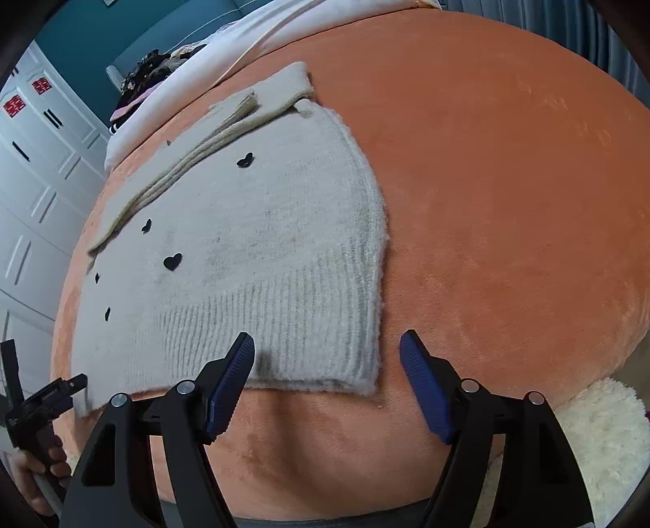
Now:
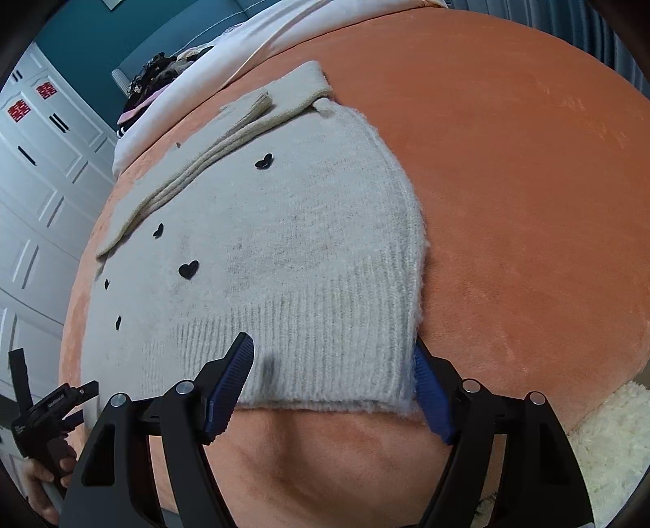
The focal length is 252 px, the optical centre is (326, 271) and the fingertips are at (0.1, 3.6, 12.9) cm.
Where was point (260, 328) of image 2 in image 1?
[233, 314]
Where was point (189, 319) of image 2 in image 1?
[171, 307]
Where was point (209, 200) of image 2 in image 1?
[194, 196]
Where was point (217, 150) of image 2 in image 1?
[203, 148]
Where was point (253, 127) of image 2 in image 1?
[237, 127]
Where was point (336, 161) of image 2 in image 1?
[309, 159]
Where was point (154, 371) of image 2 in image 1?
[138, 358]
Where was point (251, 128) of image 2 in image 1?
[236, 128]
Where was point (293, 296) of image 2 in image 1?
[263, 284]
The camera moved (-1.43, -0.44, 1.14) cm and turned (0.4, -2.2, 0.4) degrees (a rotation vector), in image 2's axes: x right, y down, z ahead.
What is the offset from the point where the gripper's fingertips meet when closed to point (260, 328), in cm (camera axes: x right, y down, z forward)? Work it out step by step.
Match in image 1: (233, 314)
Lens distortion: too large to triangulate
Depth ≈ 13.7 cm
Right of the camera ≈ -3.8 cm
Down from the camera ≈ 3.2 cm
Offset = (right, down, depth) - fingertips = (-3.8, 3.2, 13.7) - (0.1, 3.6, 12.9) = (-3.9, -0.4, 0.8) cm
Between the fingers? maybe
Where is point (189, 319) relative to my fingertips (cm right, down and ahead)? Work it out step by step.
Match in image 1: (171, 307)
Lens distortion: large, but it mostly cancels out here
Corrected for the turn = (171, 307) rotated by (-0.4, 2.2, -0.4) degrees = (184, 309)
Disparity in y = 309 - 319 = -10 px
Pixels from centre = 309 - 271 = 38 px
Depth = (focal length · move down - pixels from centre · move ahead) / disparity = (252 · (-0.44) - 38 · 1.14) / (-10) = (-110.88 - 43.32) / (-10) = -154.2 / (-10) = 15.4 cm
Right of the camera ≈ -9.5 cm
Down from the camera ≈ 3.3 cm
Offset = (right, down, depth) - fingertips = (-9.5, 3.3, 15.4) - (0.1, 3.6, 12.9) = (-9.6, -0.3, 2.5) cm
Between the fingers? no
